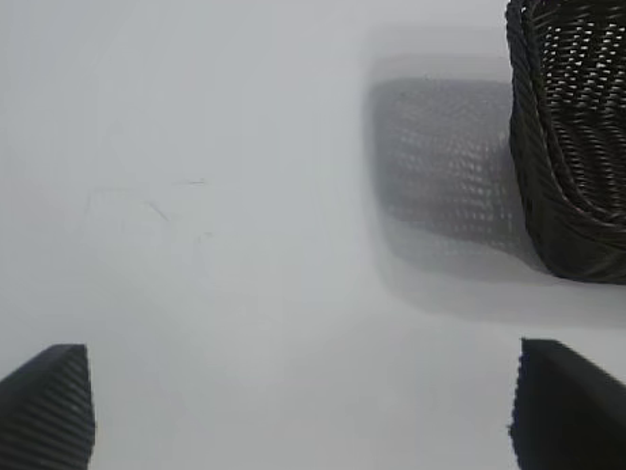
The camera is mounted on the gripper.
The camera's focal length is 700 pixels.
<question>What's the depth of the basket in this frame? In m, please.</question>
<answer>0.512</answer>
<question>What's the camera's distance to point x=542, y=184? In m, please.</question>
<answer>0.372</answer>
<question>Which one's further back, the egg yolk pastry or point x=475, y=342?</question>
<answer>not in view</answer>
